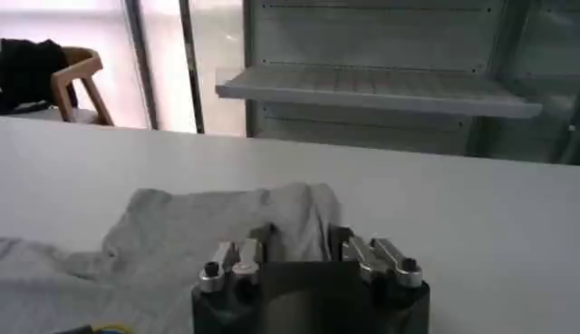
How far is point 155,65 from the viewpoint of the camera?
163.6 cm

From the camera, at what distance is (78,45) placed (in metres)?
1.68

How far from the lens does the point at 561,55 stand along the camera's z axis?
2.395 ft

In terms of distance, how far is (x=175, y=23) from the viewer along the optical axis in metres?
1.48

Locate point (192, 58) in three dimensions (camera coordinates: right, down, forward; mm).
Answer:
(-272, -307, 802)

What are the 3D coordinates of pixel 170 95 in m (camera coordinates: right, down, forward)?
(-0.706, -0.439, 1.713)

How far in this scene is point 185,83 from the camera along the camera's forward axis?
5.398 ft

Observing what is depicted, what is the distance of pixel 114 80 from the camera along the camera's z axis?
5.745 ft

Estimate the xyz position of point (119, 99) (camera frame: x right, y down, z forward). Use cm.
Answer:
(-107.1, -44.4, 181.4)

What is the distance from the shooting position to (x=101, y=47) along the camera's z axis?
1.66 meters

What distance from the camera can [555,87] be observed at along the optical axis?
731 mm

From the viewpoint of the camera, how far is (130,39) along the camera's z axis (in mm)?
1570
